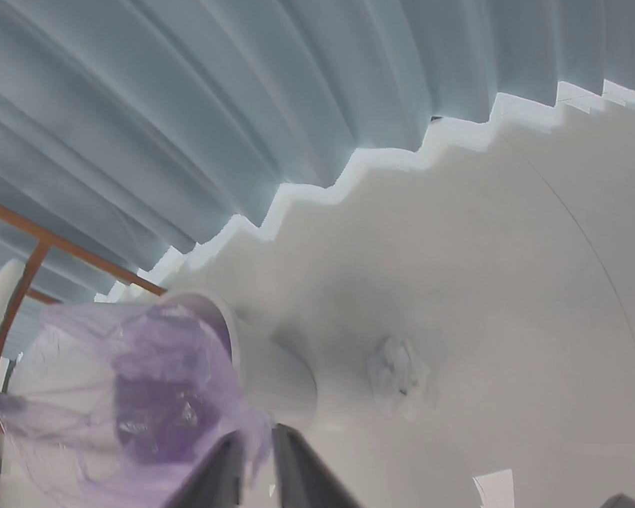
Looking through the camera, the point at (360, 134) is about 0.58 meters away.
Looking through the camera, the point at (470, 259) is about 0.40 meters away.
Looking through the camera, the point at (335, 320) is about 0.44 meters away.
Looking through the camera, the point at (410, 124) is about 0.51 meters away.
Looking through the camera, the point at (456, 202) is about 0.46 meters away.
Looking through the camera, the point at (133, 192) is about 0.52 meters away.
